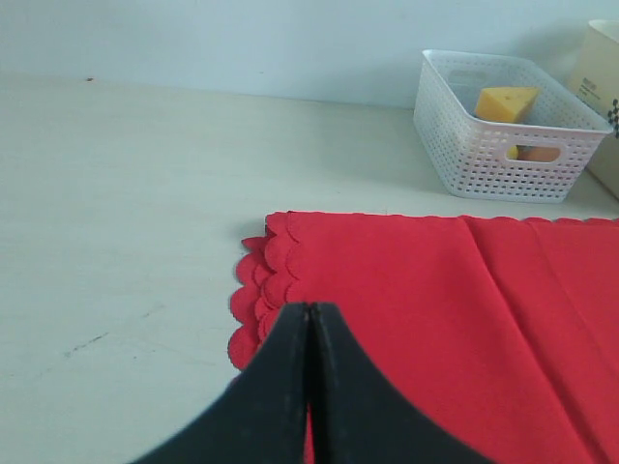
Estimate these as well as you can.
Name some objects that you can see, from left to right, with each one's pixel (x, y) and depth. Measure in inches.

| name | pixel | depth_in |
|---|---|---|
| white plastic basket | [467, 153] | 18.4 |
| red cloth | [503, 332] | 13.5 |
| yellow block | [504, 104] | 20.1 |
| orange object | [535, 154] | 18.8 |
| beige box | [595, 76] | 21.9 |

